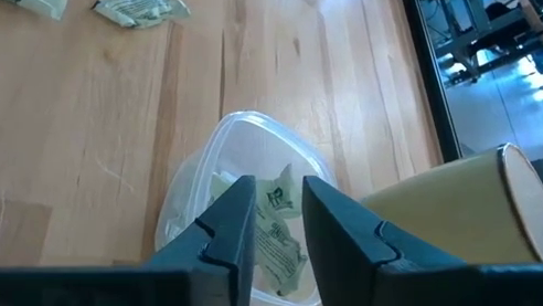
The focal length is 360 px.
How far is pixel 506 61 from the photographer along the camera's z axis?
3315 mm

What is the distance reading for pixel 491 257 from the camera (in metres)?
0.24

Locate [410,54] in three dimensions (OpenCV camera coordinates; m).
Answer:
(0.205, -0.146, 0.536)

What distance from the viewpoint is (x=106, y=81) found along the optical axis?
19.1cm

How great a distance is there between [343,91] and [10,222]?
0.30 metres

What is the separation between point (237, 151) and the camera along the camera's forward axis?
21.3 centimetres

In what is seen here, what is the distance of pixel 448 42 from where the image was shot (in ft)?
10.72

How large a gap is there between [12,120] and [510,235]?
10.93 inches

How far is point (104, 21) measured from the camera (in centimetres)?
20.1

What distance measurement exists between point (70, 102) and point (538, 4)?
3.82 meters

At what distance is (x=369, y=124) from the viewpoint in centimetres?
38.1

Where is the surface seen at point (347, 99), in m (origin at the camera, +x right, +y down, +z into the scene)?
(0.075, -0.054, 0.364)

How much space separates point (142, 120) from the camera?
0.657 ft

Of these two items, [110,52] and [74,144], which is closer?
[74,144]

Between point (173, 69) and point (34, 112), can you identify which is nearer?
point (34, 112)

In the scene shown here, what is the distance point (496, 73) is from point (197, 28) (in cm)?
447.7

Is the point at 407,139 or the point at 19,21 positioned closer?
the point at 19,21

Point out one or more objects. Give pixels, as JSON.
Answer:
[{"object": "packet", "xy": [278, 227]}]
